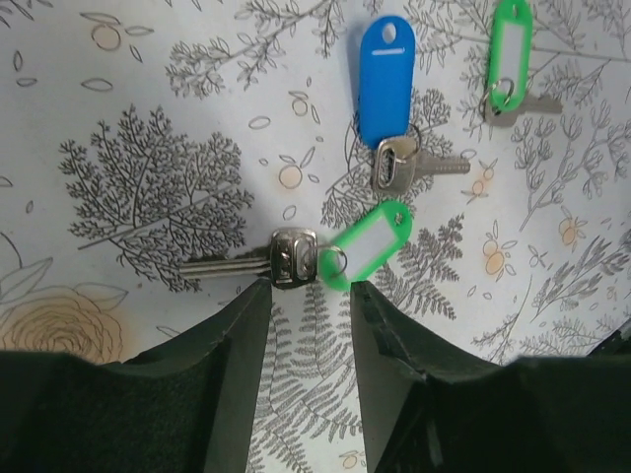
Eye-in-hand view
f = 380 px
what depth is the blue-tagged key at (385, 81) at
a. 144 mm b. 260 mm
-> a
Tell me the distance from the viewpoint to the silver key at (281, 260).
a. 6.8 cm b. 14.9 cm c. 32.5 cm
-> b
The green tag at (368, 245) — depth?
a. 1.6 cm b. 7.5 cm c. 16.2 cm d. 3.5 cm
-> c
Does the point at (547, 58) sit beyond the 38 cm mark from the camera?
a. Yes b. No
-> b
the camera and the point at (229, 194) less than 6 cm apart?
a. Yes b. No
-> b
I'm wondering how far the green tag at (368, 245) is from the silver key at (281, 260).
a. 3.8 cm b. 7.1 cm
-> a
